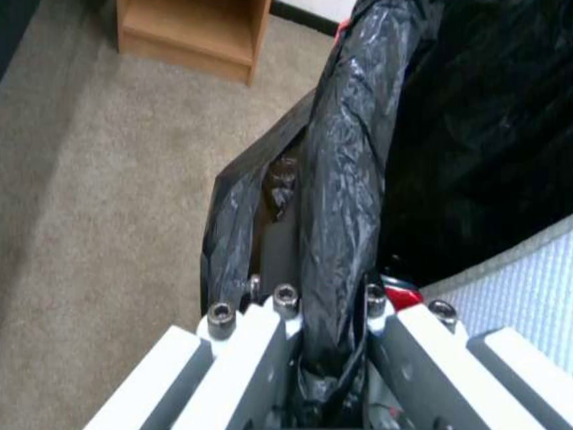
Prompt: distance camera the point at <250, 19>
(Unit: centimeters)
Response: 105 centimeters.

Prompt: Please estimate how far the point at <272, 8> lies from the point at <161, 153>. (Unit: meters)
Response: 0.73 meters.

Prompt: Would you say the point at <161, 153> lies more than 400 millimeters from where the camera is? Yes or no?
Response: Yes.

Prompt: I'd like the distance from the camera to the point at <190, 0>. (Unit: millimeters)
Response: 1006 millimeters.

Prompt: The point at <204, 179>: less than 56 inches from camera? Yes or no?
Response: Yes.

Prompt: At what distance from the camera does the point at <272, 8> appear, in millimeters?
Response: 1270 millimeters.

